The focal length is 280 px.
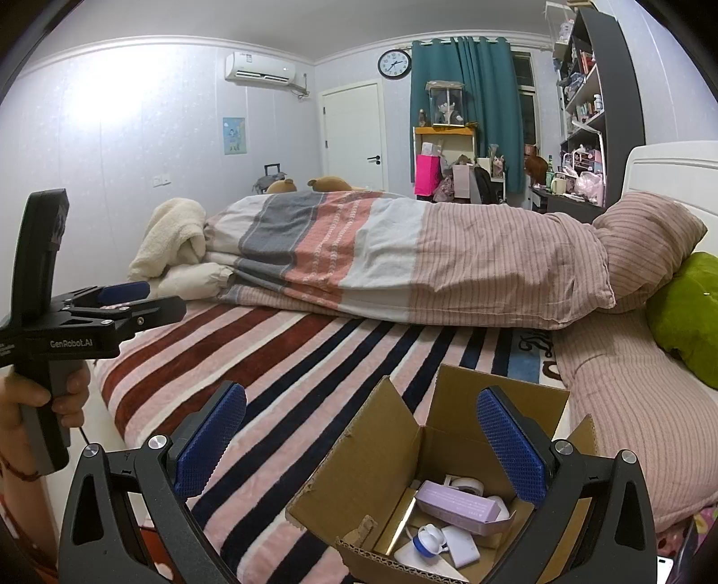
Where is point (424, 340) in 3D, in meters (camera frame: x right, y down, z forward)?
(0.140, 0.071, 0.572)

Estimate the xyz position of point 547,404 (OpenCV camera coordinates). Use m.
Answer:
(0.166, 0.085, 0.189)

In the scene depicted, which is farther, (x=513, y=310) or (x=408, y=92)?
(x=408, y=92)

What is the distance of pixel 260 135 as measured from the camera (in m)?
2.432

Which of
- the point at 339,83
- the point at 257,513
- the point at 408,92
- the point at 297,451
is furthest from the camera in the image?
the point at 339,83

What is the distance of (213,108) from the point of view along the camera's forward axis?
1858mm

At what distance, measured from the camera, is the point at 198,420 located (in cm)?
7.4

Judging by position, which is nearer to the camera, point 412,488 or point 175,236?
point 412,488

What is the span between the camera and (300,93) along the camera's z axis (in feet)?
8.714

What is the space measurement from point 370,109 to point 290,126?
97.5 cm

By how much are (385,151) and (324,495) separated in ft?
10.964

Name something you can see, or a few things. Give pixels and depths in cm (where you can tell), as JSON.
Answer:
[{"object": "plush", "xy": [687, 315]}, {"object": "open cardboard box", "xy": [382, 467], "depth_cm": 20.3}]

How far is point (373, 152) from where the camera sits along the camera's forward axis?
2943 mm

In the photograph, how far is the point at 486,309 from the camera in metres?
0.494

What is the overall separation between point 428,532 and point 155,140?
270.1 centimetres

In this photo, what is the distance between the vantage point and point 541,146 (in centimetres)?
195.3

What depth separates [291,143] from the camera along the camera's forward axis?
2.812m

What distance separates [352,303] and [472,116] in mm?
2644
